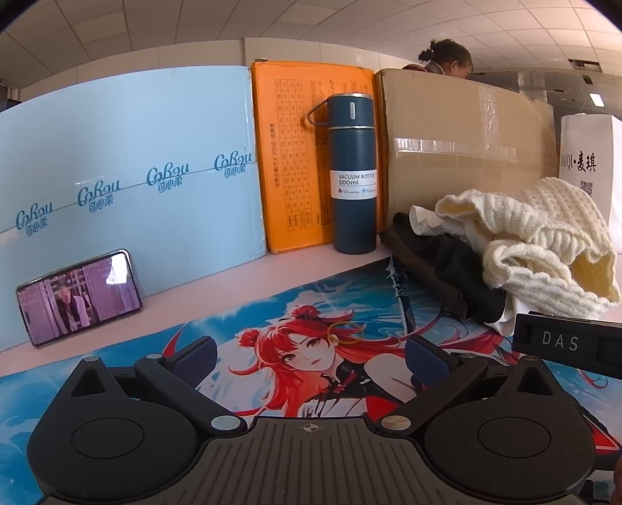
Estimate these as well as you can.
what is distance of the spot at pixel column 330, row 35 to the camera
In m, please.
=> ~3.181 m.
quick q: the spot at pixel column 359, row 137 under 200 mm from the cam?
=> Nope.
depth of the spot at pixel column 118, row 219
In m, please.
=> ~0.275 m.
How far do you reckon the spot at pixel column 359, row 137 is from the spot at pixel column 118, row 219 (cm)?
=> ~31.3 cm.
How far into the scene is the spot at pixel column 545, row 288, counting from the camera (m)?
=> ~0.178 m.
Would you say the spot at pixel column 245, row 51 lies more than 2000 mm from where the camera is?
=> Yep.
